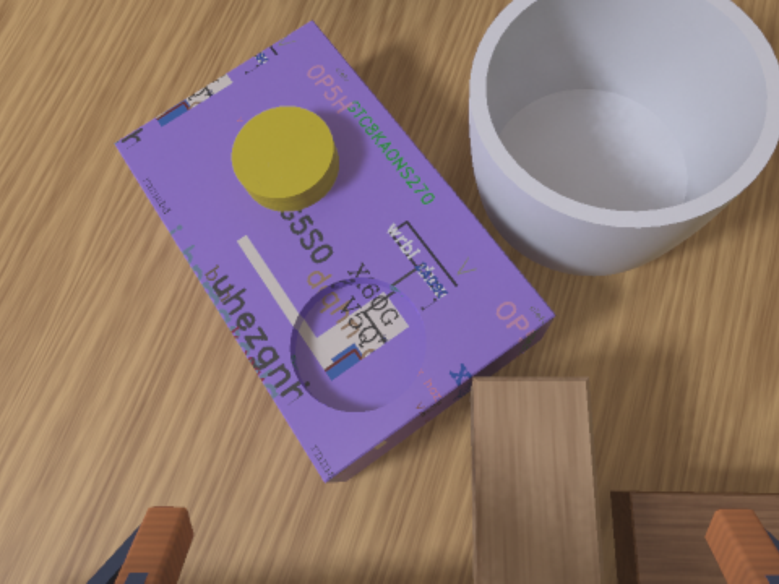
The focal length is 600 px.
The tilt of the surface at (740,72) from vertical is 1 deg.
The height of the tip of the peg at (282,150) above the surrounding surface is 0.010 m.
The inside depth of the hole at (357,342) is 0.006 m.
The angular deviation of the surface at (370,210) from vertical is 90 deg.
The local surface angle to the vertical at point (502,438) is 90 deg.
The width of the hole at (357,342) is 0.041 m.
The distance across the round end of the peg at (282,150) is 0.032 m.
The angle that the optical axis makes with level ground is 72 deg.
